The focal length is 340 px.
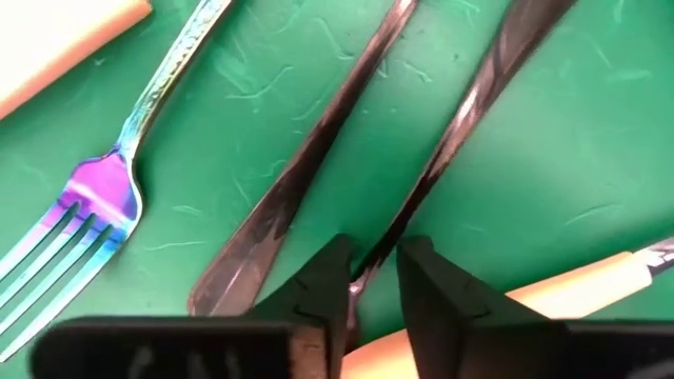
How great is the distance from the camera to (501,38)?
9.5 centimetres

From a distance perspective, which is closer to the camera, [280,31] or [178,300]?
[280,31]

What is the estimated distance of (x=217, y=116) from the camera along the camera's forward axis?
10.6 cm

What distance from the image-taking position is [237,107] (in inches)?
4.14

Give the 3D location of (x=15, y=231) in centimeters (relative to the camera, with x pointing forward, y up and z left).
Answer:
(11.8, -1.4, 11.2)

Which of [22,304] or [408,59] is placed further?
[22,304]

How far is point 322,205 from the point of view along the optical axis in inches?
4.41

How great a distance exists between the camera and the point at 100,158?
107mm

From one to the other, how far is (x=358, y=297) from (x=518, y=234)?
0.187 feet

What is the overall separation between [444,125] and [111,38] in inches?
3.95

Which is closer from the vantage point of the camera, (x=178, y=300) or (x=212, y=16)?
(x=212, y=16)

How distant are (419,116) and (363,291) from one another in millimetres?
59

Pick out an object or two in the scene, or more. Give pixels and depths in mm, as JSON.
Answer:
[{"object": "cream handle", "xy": [581, 288], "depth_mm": 110}, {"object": "dark grey fork", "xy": [475, 95], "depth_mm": 99}, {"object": "iridescent fork", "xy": [95, 211], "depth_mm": 110}]

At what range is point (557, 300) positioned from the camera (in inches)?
4.33

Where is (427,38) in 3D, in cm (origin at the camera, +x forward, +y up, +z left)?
(9.8, 4.4, -2.6)

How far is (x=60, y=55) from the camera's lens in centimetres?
9.2

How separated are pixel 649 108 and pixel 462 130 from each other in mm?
57

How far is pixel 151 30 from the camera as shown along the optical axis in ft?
0.327
